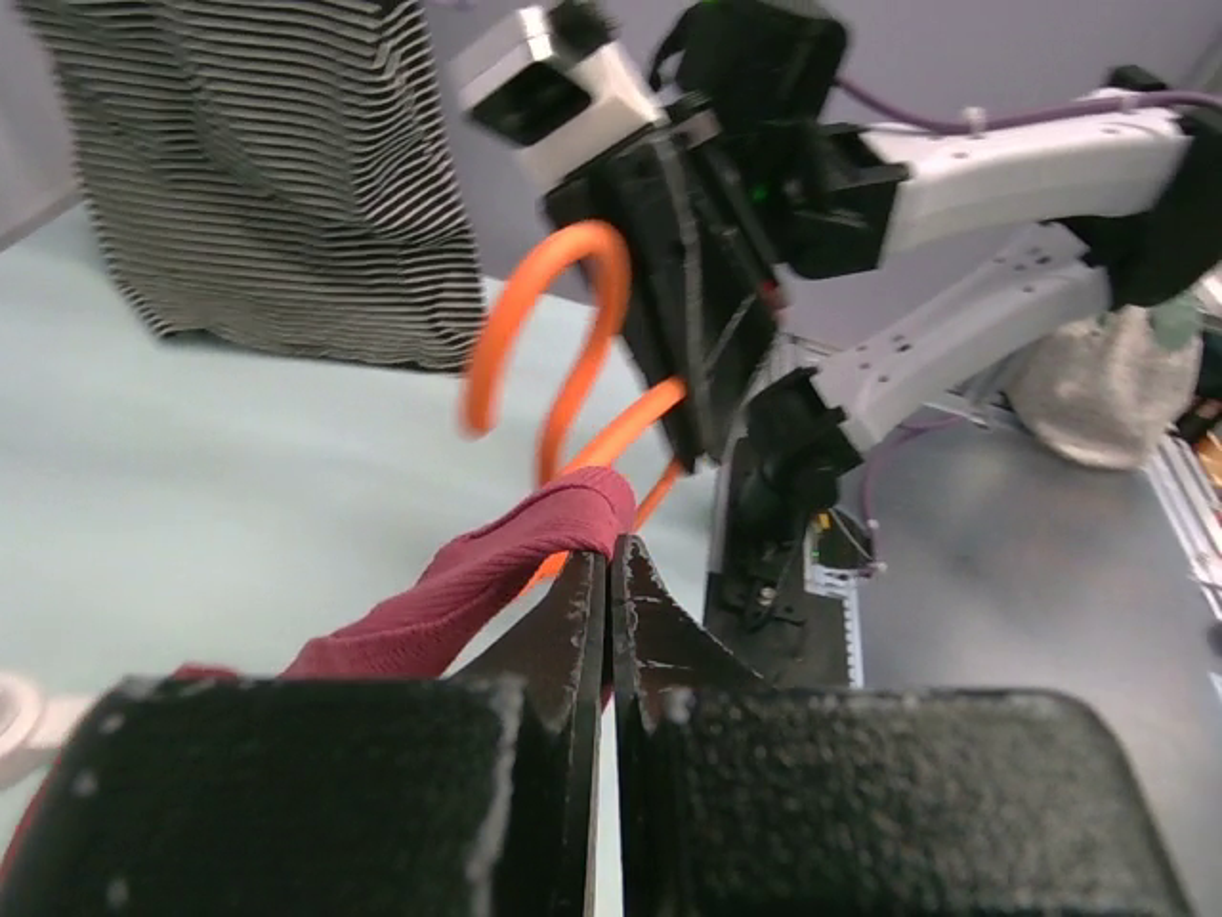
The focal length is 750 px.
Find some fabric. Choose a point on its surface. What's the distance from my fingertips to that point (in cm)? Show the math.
Where the fingertips would meet: pixel (608, 553), depth: about 14.9 cm
Fabric: pixel (264, 167), depth: about 63.5 cm
Ahead = object depth - fingertip depth = 63.5 - 14.9 = 48.6 cm
Right of the fingertips: about -30.2 cm
Down from the fingertips: about -27.3 cm
Distance = sqrt(ahead^2 + right^2 + down^2) = sqrt(48.6^2 + (-30.2)^2 + (-27.3)^2) = 63.4 cm
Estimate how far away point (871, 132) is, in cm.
40.6
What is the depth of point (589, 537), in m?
0.139
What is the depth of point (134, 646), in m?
0.468
